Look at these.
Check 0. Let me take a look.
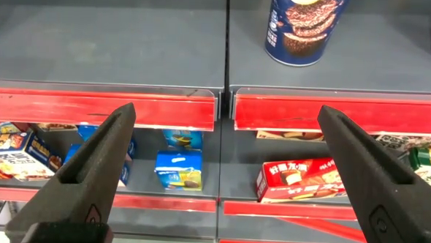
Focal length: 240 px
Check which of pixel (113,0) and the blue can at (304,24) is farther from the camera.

Pixel (113,0).

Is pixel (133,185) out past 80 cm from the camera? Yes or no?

No.

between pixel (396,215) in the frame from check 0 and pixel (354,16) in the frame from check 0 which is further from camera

Pixel (354,16) in the frame from check 0.

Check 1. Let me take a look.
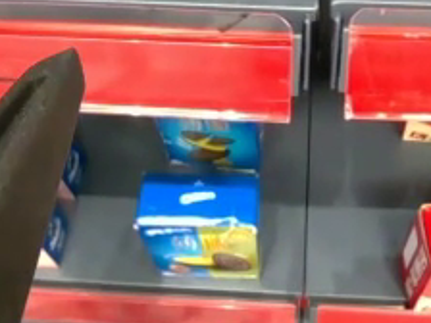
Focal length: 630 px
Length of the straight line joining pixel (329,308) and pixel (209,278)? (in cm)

11.8 cm.

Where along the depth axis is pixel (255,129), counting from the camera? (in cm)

59.2 cm.

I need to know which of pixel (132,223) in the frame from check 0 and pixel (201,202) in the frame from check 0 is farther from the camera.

Pixel (132,223) in the frame from check 0.

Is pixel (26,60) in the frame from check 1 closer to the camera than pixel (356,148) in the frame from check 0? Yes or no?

No.

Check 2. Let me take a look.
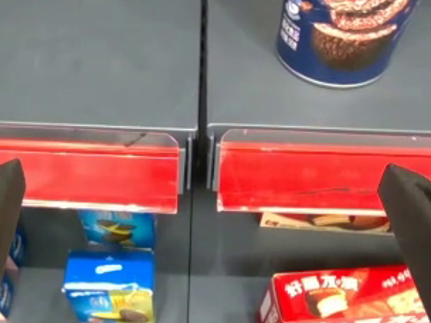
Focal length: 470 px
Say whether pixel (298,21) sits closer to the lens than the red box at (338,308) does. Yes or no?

Yes.

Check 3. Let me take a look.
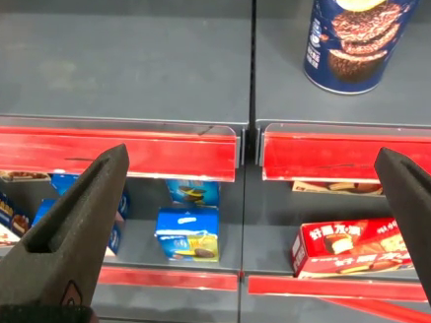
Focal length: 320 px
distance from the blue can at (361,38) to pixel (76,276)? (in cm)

22.6 cm.

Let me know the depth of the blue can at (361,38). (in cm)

22.0 cm.

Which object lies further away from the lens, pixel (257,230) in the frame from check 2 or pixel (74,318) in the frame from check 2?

Pixel (257,230) in the frame from check 2.

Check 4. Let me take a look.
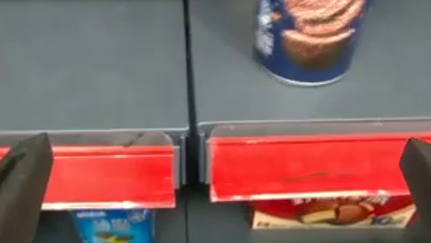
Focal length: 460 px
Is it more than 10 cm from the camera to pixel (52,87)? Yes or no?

Yes.

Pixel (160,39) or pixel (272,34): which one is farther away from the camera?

Pixel (160,39).

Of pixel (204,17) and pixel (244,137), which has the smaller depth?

Pixel (244,137).

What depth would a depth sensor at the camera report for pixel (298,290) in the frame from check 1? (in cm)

60.2 cm.

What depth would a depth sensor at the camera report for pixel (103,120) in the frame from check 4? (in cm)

27.9 cm.

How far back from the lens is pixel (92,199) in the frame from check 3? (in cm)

9.3 cm.

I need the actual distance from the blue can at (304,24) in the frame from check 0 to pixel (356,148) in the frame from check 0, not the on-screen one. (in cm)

16.7 cm.

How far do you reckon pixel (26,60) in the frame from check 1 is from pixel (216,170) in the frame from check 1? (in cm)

38.2 cm.

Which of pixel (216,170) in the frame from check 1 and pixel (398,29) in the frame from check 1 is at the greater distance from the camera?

Pixel (216,170) in the frame from check 1.

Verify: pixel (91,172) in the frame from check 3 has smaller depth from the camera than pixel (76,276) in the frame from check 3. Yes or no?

No.

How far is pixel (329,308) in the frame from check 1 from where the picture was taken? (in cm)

59.9 cm.

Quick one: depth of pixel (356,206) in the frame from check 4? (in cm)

65.3 cm.

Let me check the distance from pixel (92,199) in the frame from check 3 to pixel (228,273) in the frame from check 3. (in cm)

53.6 cm.

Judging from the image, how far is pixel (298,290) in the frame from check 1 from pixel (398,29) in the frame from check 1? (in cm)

40.2 cm.

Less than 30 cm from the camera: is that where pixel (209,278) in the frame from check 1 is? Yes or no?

No.

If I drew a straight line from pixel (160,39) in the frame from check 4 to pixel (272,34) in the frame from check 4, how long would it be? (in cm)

8.9 cm.

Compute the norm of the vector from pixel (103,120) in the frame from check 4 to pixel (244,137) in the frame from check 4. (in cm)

8.7 cm.

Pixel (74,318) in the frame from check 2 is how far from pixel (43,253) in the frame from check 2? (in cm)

10.9 cm.

